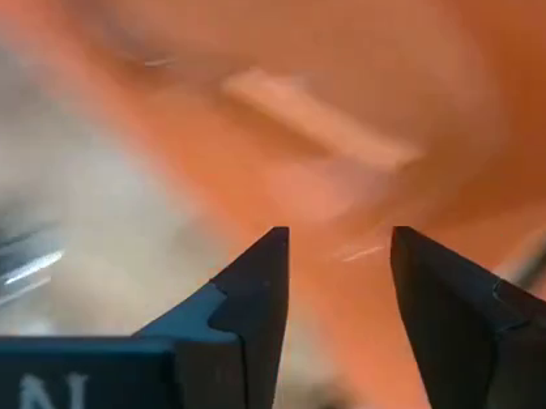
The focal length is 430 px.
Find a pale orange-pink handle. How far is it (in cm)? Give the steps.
Position in the image: (312, 120)
Endpoints: (241, 73), (402, 165)
Span in the image = sqrt((402 - 241)**2 + (165 - 73)**2) = 185 px
Real span ~ 11.1 cm
Distance from the camera = focal length * real span / span in the image = 430 * 11.1 / 185 = 25.8 cm
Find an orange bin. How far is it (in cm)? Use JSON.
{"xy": [521, 75], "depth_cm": 25.2}
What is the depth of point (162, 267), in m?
0.264
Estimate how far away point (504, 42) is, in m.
0.249
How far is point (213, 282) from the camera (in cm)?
7.4
